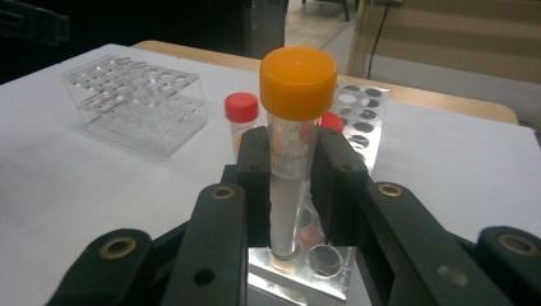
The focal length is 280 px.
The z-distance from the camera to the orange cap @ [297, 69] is 6.7cm.
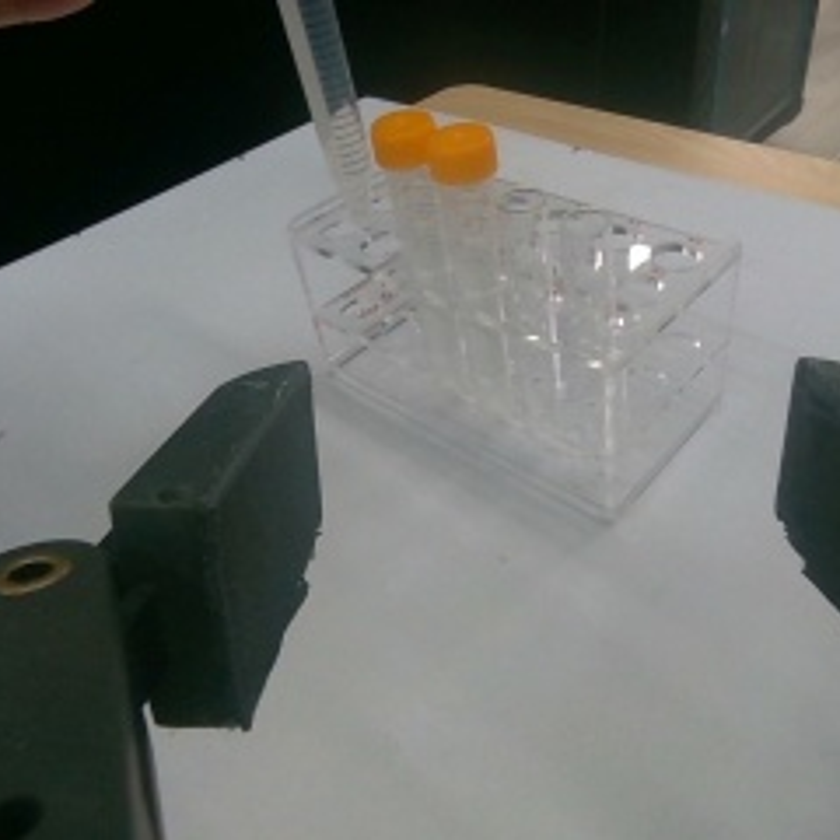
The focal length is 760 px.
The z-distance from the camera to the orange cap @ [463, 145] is 22.3cm.
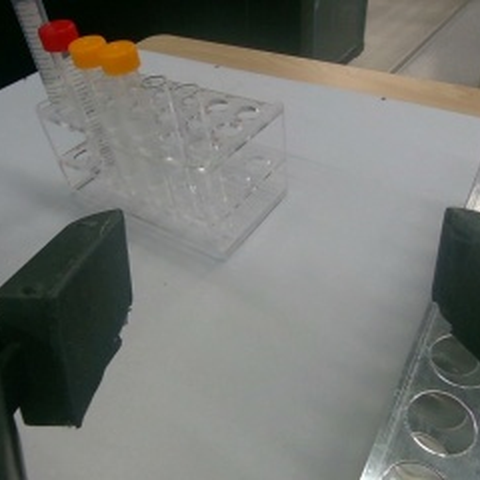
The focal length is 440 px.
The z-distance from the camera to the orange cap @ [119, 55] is 22.8cm.
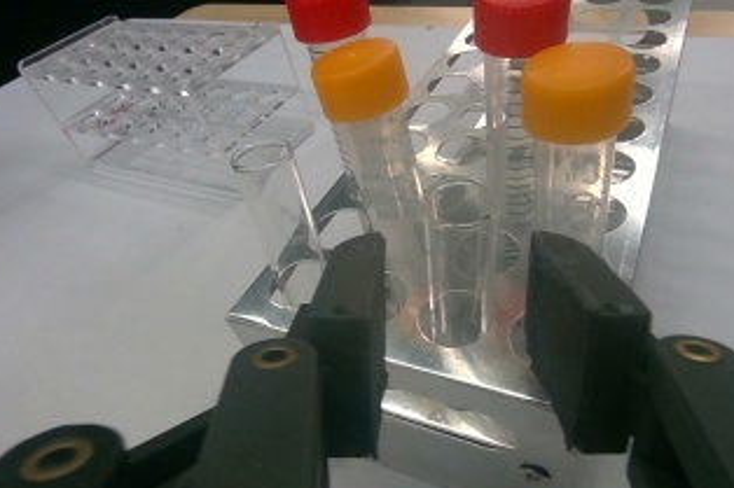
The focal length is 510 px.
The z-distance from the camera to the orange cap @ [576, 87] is 8.9cm.
